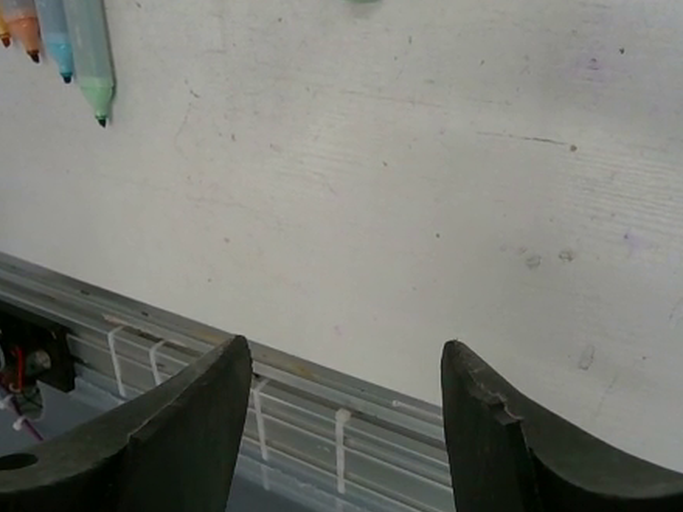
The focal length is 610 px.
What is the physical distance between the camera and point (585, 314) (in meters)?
0.272

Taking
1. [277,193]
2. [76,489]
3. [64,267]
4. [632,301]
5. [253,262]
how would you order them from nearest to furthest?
[76,489] → [632,301] → [277,193] → [253,262] → [64,267]

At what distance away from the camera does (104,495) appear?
0.070 meters

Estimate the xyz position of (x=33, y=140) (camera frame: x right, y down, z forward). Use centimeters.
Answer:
(-22.1, -8.3, 44.9)

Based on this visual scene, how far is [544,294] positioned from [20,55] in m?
0.372

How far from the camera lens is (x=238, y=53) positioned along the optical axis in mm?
324

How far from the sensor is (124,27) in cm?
36.0

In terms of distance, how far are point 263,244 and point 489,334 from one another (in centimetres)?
14.4

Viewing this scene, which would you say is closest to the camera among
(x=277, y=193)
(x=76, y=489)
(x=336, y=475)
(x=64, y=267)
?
(x=76, y=489)

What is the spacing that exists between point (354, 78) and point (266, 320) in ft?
0.546

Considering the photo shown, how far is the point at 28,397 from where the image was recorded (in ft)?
1.996

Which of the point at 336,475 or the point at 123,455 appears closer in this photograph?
the point at 123,455

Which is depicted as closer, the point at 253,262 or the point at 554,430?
the point at 554,430

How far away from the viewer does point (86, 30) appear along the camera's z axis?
36.0 cm

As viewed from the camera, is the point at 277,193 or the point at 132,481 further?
the point at 277,193

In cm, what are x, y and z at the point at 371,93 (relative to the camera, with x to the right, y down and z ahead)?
(1.5, -7.6, 29.1)

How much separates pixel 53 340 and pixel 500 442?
1.722 feet

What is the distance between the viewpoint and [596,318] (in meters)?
0.270

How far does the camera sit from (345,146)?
309 millimetres

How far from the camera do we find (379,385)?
1.170ft

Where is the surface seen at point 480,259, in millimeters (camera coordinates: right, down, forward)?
(67, 2, 291)

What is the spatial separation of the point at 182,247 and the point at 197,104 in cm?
9.9

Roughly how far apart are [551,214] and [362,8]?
12.6 cm
